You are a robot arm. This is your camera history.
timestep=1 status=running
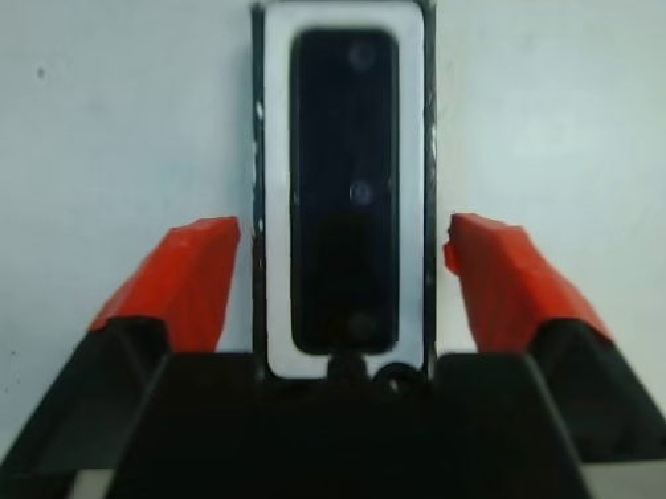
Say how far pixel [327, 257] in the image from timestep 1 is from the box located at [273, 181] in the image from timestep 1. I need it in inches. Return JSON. {"answer_in": 1.0}
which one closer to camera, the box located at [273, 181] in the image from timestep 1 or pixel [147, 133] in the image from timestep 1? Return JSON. {"answer": "box located at [273, 181] in the image from timestep 1"}
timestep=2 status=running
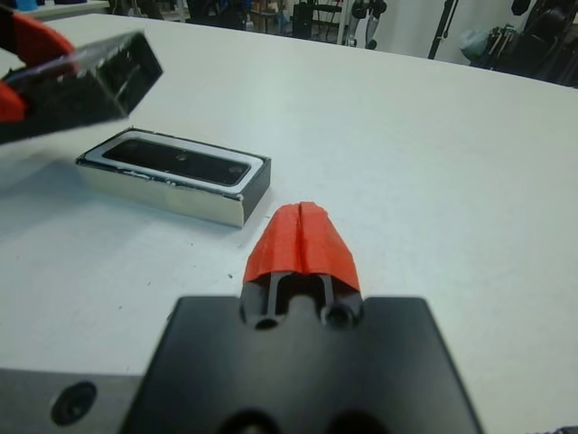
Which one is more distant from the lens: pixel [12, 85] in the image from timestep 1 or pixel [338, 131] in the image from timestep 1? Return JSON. {"answer": "pixel [12, 85] in the image from timestep 1"}
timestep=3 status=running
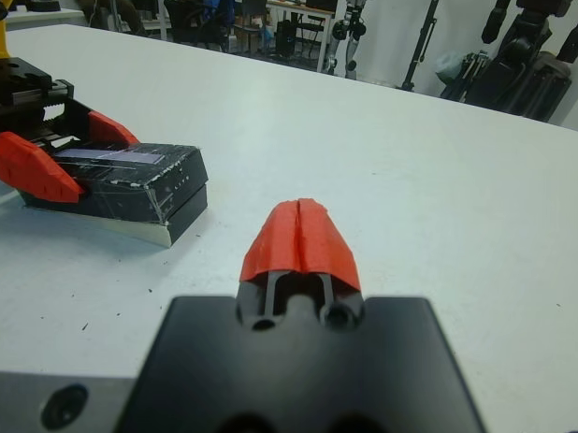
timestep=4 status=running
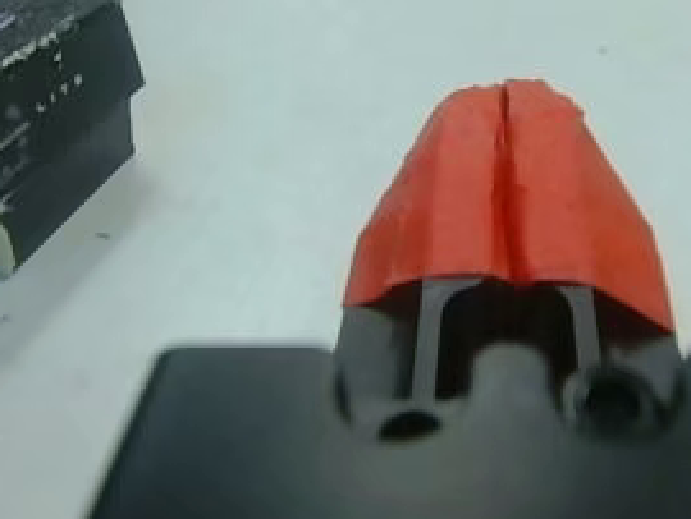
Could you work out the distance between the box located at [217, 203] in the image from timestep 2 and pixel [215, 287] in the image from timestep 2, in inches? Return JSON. {"answer_in": 1.9}
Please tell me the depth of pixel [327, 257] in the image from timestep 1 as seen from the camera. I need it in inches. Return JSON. {"answer_in": 4.3}
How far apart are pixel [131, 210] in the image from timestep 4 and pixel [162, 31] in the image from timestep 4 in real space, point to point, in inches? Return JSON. {"answer_in": 3.4}
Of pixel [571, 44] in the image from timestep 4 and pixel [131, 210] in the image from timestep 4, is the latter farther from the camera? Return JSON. {"answer": false}
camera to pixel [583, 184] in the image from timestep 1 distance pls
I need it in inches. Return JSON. {"answer_in": 5.1}
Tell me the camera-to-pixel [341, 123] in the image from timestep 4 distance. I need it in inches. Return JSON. {"answer_in": 9.0}
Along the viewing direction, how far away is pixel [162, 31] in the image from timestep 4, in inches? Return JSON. {"answer_in": 10.2}
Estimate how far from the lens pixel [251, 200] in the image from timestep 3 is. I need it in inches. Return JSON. {"answer_in": 8.8}
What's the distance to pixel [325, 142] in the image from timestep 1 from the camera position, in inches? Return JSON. {"answer_in": 4.3}
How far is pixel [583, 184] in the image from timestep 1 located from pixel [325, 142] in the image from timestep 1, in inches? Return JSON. {"answer_in": 3.4}
